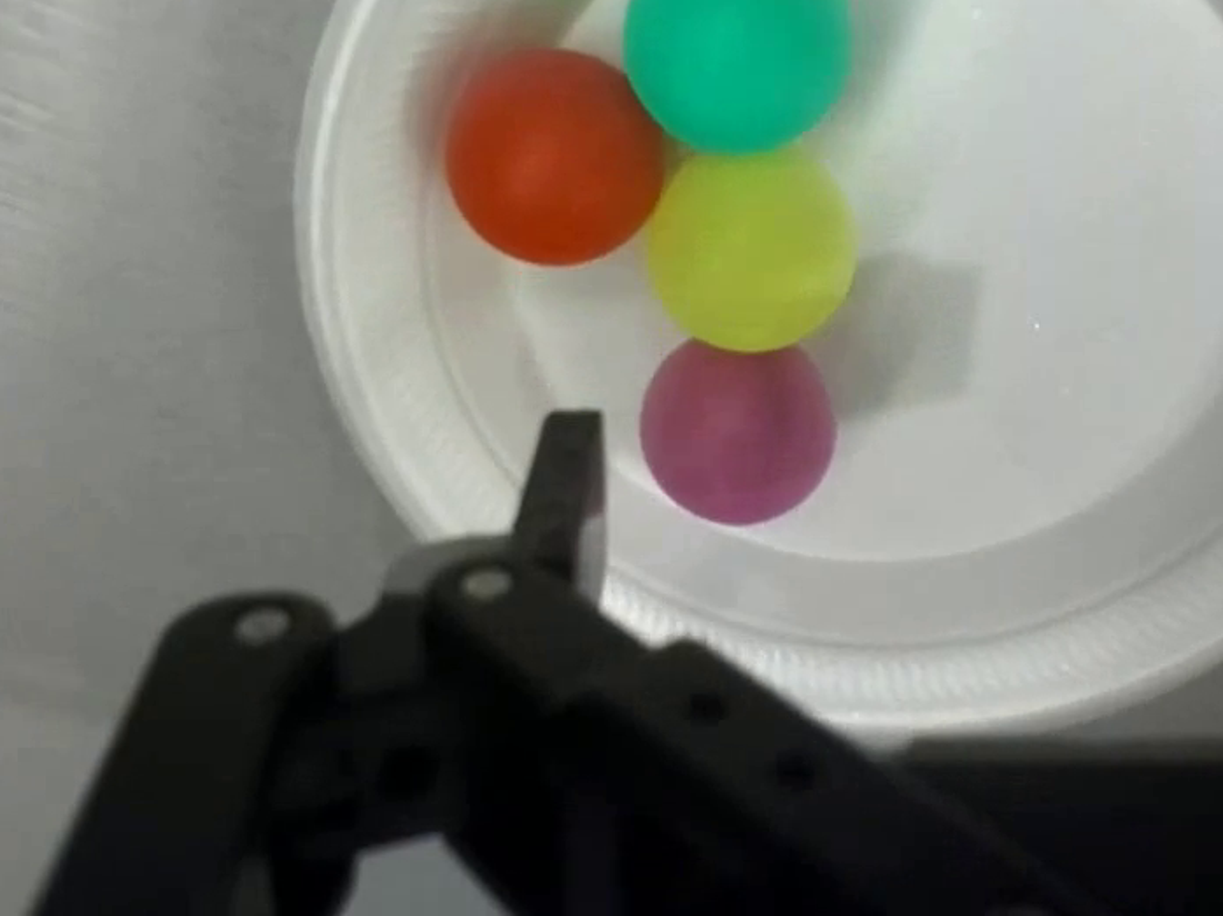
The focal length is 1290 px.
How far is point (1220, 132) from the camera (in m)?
0.241
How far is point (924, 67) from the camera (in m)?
0.240
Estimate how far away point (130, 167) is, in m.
0.260
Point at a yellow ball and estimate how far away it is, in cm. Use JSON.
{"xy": [749, 239], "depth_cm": 22.5}
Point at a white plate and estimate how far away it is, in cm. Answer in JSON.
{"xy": [1176, 142], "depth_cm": 24.3}
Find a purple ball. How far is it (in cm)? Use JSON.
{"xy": [740, 428], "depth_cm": 24.2}
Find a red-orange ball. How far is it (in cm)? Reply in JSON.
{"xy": [554, 151], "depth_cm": 21.5}
